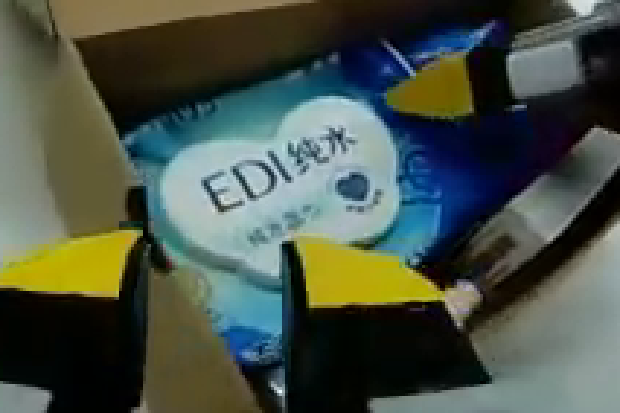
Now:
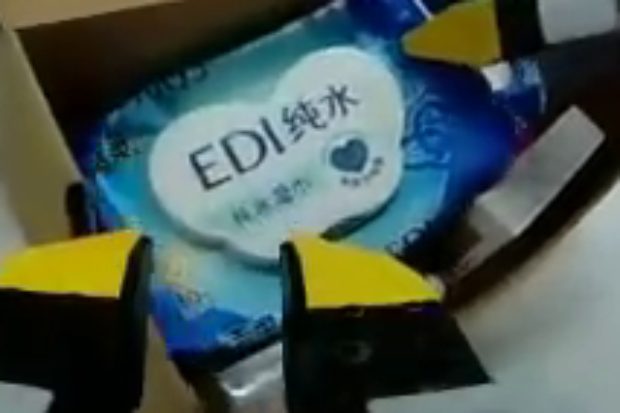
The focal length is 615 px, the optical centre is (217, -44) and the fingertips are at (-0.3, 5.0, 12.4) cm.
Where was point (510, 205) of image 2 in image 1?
[543, 212]
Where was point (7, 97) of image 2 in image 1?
[57, 109]
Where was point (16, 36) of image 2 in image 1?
[74, 46]
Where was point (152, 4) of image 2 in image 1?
[209, 16]
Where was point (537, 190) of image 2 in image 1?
[569, 199]
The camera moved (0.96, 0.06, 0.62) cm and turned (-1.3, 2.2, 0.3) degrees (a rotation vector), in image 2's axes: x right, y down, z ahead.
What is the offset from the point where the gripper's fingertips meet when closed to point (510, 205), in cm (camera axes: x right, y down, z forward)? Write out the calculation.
Match in image 1: (543, 212)
Lens distortion: too large to triangulate
Depth ≈ 22.7 cm
Right of the camera ≈ 12.6 cm
Down from the camera ≈ 10.7 cm
From the fingertips = (right, down, depth) - fingertips = (12.6, 10.7, 22.7) - (-0.3, 5.0, 12.4) = (12.9, 5.7, 10.3) cm
Between the fingers? no
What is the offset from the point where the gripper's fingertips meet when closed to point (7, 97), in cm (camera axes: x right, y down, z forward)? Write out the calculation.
Match in image 1: (57, 109)
Lens distortion: too large to triangulate
Depth ≈ 20.6 cm
Right of the camera ≈ -7.5 cm
Down from the camera ≈ 5.0 cm
From the fingertips = (right, down, depth) - fingertips = (-7.5, 5.0, 20.6) - (-0.3, 5.0, 12.4) = (-7.2, 0.0, 8.2) cm
Between the fingers? no
